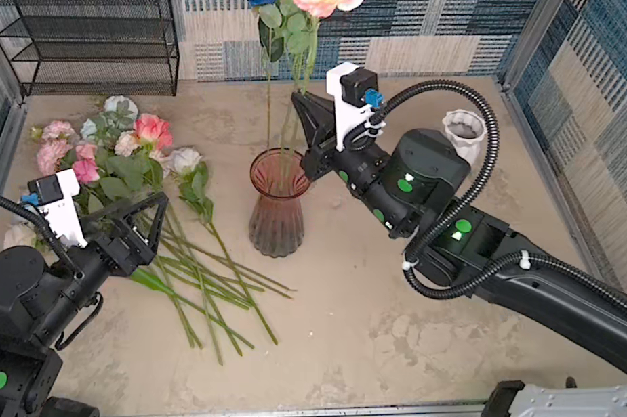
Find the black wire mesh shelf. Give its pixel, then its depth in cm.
(72, 19), 112.7 cm
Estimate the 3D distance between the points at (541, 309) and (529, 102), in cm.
87.1
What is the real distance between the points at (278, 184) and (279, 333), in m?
0.249
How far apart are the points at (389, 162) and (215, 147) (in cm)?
65.0
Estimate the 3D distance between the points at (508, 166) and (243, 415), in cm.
72.3
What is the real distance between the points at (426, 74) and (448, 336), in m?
0.659
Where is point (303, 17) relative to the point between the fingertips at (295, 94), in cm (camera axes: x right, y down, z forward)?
2.2, -12.0, 10.6
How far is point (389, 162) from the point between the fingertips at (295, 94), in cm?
17.7
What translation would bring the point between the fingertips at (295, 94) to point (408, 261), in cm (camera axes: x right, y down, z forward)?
9.9, 17.7, -13.5
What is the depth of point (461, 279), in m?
0.515
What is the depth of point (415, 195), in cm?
49.7
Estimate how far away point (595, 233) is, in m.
0.994
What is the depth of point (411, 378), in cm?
81.4
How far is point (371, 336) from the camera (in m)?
0.856
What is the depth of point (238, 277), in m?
0.912
